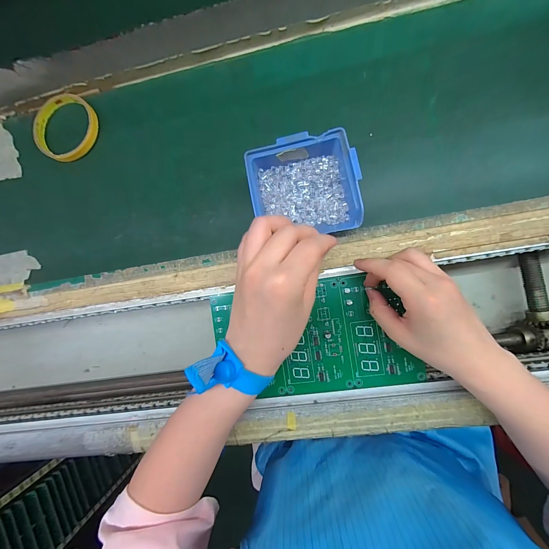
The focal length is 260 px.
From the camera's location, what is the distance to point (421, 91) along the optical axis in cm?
28.2

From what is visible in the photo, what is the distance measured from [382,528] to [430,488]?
0.055 metres

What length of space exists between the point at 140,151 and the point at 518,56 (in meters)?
0.429

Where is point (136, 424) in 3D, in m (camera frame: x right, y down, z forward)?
(-0.167, 0.181, 0.314)

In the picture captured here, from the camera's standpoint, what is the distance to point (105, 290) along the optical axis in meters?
0.322

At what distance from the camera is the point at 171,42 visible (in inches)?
11.31

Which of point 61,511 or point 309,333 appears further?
point 61,511

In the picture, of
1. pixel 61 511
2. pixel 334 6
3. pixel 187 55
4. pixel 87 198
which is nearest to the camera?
pixel 334 6

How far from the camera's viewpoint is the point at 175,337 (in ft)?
1.453

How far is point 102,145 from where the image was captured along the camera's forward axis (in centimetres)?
33.2

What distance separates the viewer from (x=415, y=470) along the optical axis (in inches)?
9.63

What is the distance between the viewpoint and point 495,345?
22.6cm

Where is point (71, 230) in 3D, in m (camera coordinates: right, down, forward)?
(-0.263, -0.057, 0.337)

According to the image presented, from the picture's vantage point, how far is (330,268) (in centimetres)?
28.9

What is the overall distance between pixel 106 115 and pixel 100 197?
0.345ft

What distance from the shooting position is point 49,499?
0.578 metres

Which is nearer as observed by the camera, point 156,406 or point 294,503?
point 294,503

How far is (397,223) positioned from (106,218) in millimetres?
349

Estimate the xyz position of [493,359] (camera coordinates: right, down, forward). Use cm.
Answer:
(18.4, 7.2, 21.8)

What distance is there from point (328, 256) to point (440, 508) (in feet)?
0.749

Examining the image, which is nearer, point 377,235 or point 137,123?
point 377,235

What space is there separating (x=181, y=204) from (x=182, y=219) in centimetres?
1.7

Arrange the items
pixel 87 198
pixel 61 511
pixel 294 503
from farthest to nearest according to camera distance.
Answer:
pixel 61 511 > pixel 87 198 > pixel 294 503
